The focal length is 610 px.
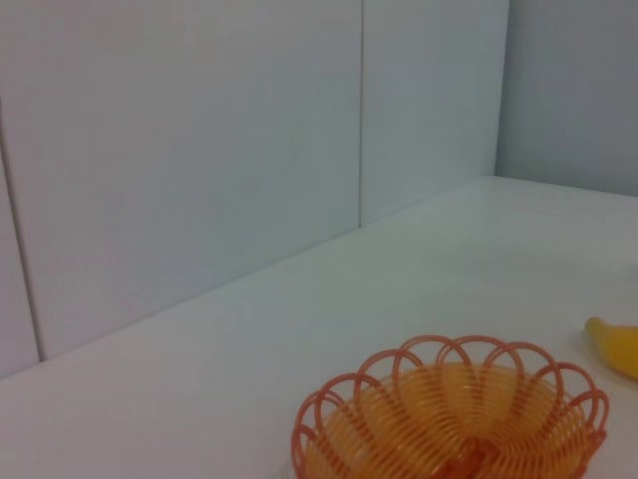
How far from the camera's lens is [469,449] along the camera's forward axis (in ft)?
1.092

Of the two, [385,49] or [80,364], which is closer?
[80,364]

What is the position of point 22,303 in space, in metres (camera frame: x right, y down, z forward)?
(-0.199, 0.042, 0.422)

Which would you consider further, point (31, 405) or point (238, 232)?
point (238, 232)

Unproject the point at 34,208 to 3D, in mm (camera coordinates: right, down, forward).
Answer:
(-186, -23, 411)

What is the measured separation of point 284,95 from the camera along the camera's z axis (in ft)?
1.853

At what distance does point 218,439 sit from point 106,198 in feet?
0.652

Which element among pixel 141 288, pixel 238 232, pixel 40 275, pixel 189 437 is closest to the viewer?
pixel 189 437

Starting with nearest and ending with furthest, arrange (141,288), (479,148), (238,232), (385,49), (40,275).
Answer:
(40,275) → (141,288) → (238,232) → (385,49) → (479,148)

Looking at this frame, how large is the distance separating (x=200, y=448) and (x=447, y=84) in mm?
596

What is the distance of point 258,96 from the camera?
541 mm

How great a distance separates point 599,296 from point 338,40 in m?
0.342

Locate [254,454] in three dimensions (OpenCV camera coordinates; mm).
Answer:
(-33, 120, 346)

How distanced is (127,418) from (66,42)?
0.246 metres

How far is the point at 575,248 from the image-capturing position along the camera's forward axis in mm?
639

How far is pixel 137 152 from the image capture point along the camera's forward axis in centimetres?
46.0

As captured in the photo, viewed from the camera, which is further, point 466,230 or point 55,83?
point 466,230

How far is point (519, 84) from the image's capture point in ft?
3.013

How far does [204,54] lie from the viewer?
48.7 cm

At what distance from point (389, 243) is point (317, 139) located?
14.1 cm

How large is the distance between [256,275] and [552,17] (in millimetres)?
595

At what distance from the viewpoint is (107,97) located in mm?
431

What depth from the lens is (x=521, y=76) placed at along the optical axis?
91.4 cm
